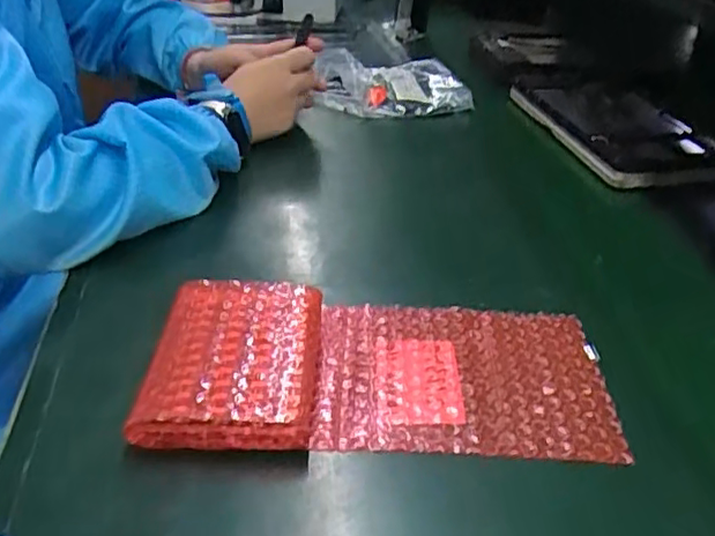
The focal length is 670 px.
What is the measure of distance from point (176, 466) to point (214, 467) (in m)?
0.020

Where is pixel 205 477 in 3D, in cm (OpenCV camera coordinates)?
(-8.2, 11.3, 35.8)

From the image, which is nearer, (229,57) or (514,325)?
(514,325)

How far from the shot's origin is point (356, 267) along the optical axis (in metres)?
1.036

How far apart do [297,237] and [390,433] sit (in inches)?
8.70

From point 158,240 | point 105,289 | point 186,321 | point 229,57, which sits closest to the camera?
point 186,321

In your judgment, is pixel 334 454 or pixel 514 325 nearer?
pixel 334 454

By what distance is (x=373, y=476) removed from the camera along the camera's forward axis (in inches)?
13.79

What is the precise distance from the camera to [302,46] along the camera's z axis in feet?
2.384

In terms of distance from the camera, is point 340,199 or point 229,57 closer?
point 229,57

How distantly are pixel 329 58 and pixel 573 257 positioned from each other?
0.500 meters

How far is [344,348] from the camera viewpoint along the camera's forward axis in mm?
433

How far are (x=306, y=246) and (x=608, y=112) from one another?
531 mm

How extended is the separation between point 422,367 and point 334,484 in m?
0.102

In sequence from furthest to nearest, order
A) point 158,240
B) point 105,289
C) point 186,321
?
point 158,240 > point 105,289 > point 186,321

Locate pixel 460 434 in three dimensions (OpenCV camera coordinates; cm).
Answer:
(5.8, 9.4, 37.4)

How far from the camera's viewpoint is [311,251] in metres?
0.534

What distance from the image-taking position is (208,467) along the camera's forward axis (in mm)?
365

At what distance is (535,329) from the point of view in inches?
17.73

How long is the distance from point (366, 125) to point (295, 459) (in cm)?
50.6

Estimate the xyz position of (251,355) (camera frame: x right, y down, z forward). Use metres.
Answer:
(-0.063, 0.051, 0.393)

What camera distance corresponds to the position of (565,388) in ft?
1.337

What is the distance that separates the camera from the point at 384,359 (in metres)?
0.422
